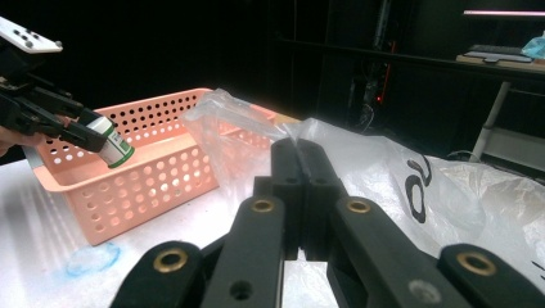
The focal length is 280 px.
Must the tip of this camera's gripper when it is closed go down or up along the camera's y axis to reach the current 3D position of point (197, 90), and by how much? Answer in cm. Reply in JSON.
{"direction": "up", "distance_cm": 12.9}

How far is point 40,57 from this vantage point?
11.29 inches

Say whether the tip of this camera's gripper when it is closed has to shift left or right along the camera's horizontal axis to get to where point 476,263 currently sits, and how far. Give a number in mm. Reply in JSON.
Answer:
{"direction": "right", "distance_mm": 33}

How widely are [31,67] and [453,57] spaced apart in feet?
6.232

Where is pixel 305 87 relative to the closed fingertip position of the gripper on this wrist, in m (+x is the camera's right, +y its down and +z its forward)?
(0.167, -0.356, 1.370)

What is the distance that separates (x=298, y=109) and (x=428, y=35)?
3.024 ft

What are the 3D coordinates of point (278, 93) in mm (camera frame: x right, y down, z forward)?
(34, -335, 1541)

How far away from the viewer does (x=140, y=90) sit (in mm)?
1141

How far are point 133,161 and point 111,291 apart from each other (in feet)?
0.799

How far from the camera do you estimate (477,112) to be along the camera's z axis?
1.409 metres

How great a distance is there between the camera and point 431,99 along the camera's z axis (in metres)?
1.610

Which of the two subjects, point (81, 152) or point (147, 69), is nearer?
point (81, 152)

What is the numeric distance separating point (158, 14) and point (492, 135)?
1.626 meters

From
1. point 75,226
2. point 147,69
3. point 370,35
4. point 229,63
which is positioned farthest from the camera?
point 370,35

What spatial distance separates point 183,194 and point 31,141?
0.171 meters

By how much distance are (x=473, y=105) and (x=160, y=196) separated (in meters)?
1.622

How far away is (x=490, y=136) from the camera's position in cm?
136.9

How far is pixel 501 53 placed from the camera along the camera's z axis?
1064mm

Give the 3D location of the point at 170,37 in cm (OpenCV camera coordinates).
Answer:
(-43.0, -49.2, 117.7)

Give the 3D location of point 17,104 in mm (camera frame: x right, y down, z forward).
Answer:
(-246, -48, 268)

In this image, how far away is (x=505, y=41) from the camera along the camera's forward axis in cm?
139.8

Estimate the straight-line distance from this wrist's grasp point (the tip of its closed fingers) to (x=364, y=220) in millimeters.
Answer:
48

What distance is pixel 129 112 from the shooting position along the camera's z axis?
461mm

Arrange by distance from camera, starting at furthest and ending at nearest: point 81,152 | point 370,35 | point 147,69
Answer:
point 370,35, point 147,69, point 81,152

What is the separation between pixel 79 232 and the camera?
1.028 ft

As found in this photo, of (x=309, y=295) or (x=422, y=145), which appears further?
(x=422, y=145)
